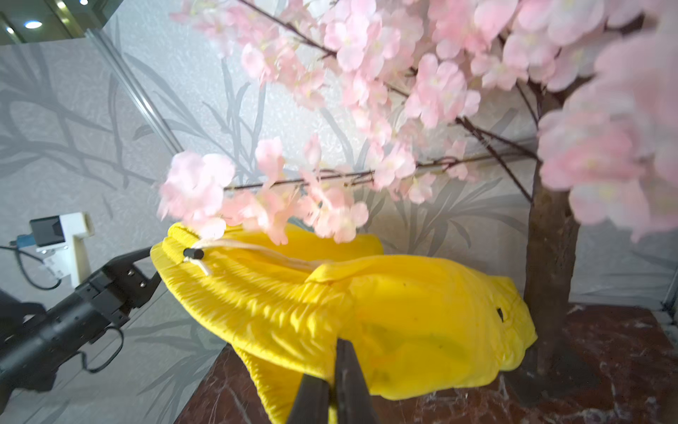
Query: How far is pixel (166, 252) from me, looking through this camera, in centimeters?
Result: 23.2 centimeters
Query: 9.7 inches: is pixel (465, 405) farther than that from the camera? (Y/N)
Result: Y
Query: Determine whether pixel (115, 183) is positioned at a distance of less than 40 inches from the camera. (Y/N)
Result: Y
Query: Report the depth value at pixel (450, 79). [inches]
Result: 8.8 inches
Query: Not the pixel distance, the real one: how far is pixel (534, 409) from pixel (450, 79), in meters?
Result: 0.581 meters
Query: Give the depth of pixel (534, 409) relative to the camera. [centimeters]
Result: 44.8 centimeters
